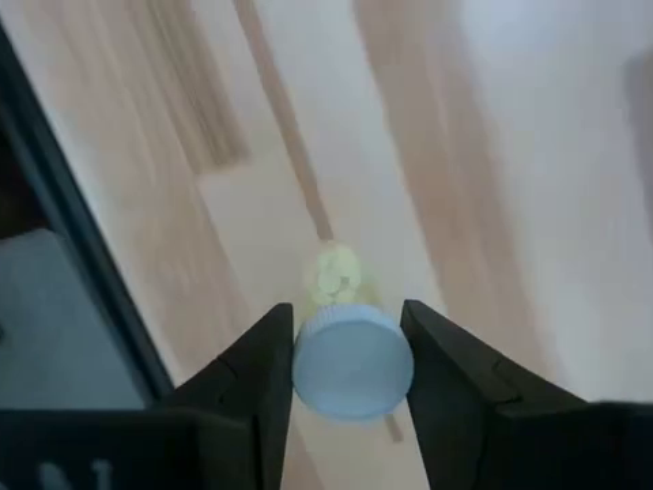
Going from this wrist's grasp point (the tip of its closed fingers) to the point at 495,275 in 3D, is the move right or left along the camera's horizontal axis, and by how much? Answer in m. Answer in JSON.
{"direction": "right", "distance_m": 0.070}

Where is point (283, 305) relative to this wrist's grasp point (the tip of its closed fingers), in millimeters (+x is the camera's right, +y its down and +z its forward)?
(-14, -5, -7)

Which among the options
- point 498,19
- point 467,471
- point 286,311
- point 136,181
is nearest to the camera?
point 467,471

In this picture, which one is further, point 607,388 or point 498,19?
point 607,388

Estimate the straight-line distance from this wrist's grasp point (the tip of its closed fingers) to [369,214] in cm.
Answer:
9.0

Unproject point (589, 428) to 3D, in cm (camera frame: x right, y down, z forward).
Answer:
(2.7, 1.9, 4.6)

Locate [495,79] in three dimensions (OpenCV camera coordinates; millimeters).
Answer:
(66, -64, 176)

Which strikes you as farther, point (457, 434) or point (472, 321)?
point (472, 321)

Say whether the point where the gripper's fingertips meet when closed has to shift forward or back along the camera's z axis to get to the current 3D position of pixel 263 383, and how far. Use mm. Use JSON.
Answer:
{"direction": "back", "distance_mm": 41}

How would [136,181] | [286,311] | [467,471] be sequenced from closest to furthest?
[467,471]
[286,311]
[136,181]

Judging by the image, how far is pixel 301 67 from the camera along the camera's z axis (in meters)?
0.178

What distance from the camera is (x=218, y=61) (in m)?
0.179

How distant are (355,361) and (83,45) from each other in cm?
17.6

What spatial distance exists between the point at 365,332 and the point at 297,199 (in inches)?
4.25

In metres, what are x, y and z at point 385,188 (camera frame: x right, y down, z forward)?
(0.025, -0.024, 0.189)

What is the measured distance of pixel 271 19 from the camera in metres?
0.174

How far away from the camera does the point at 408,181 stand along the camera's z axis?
0.617ft

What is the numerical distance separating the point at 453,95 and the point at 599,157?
0.063 meters

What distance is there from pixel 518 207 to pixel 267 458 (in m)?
0.152

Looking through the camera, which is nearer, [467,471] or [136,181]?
[467,471]

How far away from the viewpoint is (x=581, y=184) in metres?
0.184

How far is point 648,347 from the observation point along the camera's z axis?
0.660ft

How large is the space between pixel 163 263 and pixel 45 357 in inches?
42.04

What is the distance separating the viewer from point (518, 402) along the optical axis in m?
0.062

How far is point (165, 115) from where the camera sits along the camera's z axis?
7.31 inches

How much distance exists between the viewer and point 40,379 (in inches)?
41.39
